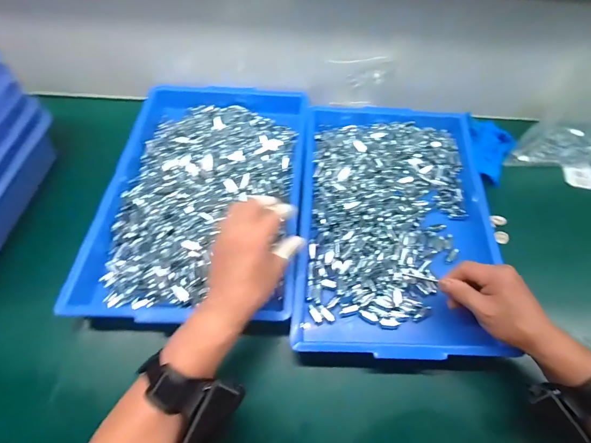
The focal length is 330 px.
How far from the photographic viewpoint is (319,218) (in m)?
0.515

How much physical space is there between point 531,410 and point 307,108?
565 millimetres

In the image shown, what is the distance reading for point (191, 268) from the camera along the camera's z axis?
1.513 feet

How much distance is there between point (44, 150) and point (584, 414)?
0.831m

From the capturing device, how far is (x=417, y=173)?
55.2 cm

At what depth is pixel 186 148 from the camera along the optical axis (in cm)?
57.4

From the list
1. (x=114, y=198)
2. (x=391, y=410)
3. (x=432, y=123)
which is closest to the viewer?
(x=391, y=410)

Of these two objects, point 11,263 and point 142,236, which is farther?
point 11,263

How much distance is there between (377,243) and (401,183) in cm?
12.8

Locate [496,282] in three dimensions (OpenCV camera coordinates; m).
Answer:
(0.230, 0.070, 0.356)

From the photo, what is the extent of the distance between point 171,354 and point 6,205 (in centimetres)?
36.8

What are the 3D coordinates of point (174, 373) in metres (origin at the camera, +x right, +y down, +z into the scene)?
(-0.115, 0.148, 0.337)

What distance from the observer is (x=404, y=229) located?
49.2cm

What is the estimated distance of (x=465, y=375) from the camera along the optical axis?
0.413 metres

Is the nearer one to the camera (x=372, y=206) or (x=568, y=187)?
(x=372, y=206)

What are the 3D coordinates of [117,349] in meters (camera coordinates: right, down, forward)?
(-0.339, 0.247, 0.684)

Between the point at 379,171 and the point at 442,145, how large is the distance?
0.418 feet

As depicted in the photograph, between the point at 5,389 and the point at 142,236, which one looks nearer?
the point at 142,236

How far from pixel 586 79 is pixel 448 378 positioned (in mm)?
880

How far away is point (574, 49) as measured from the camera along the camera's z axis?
0.827m

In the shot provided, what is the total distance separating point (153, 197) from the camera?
1.696 ft

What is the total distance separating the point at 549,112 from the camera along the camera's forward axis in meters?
0.964

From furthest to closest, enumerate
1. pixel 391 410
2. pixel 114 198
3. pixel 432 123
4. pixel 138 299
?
pixel 432 123, pixel 114 198, pixel 138 299, pixel 391 410
